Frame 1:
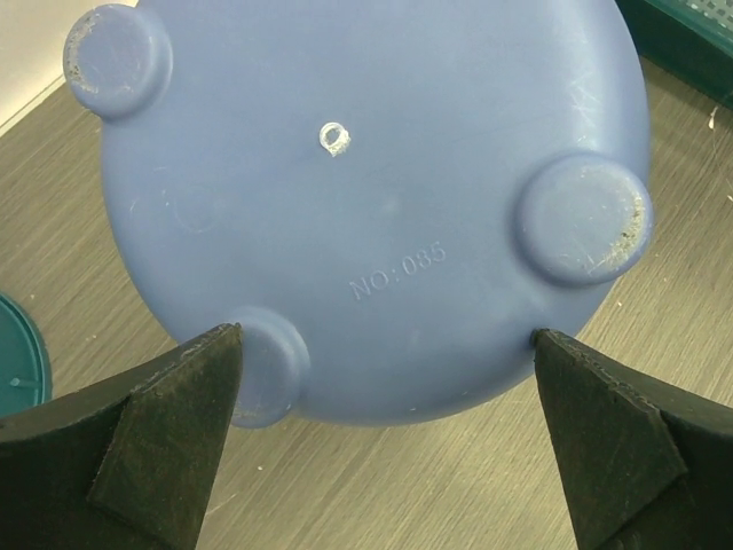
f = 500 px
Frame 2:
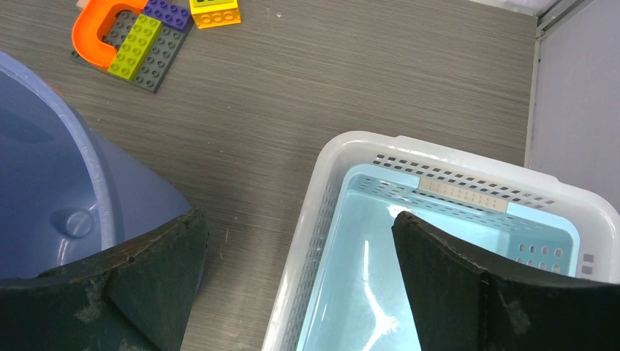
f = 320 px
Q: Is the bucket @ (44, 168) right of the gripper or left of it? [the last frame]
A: left
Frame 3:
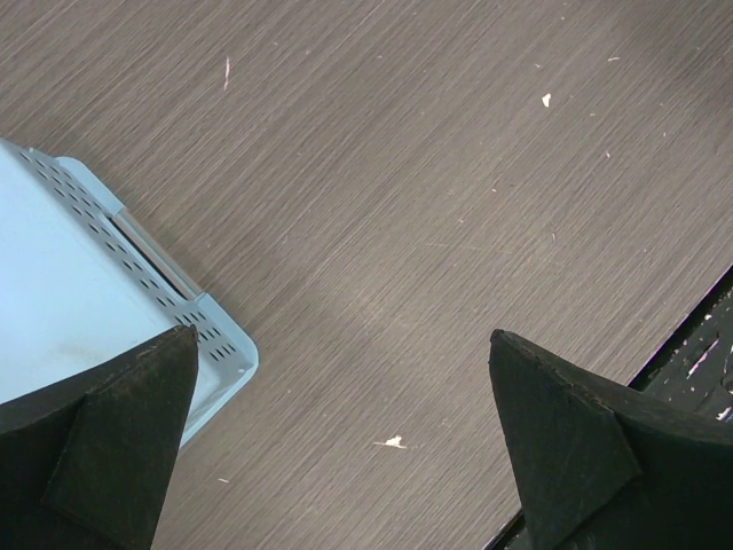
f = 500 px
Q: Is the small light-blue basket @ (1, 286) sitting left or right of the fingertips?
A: left
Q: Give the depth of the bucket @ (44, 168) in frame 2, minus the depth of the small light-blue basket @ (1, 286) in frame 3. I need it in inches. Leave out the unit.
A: 2.1
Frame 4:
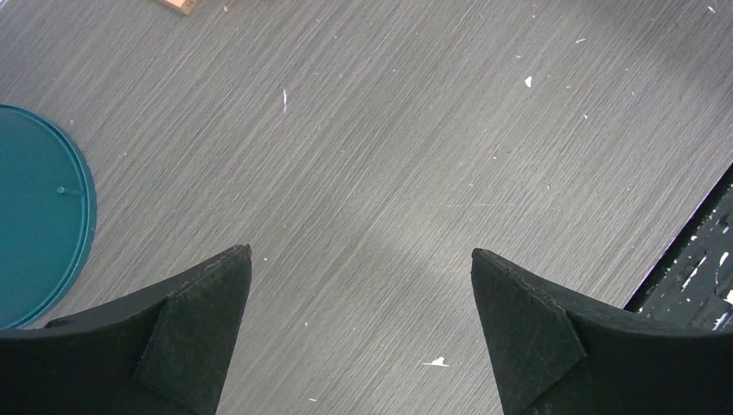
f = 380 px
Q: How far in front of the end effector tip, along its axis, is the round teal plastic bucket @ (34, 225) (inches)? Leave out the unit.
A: 5.2
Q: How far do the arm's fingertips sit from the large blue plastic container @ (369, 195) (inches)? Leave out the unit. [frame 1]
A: 1.7
